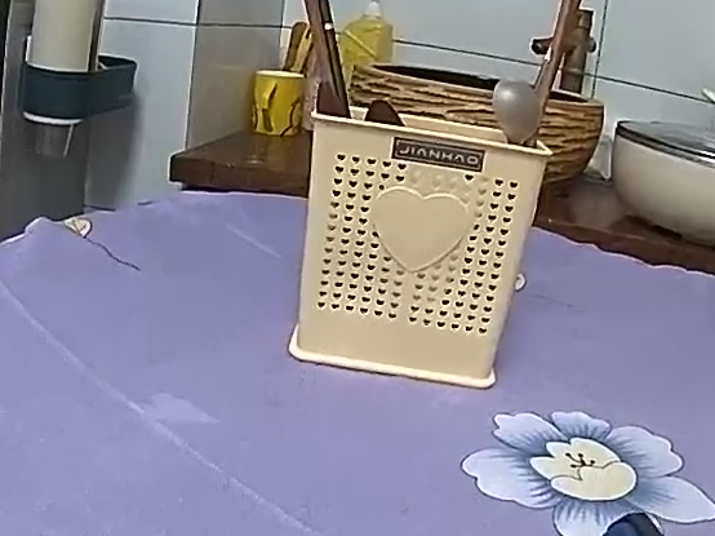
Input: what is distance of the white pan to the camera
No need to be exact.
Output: 88 cm
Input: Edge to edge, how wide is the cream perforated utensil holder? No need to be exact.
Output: 13 cm
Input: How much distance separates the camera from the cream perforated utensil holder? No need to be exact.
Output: 46 cm
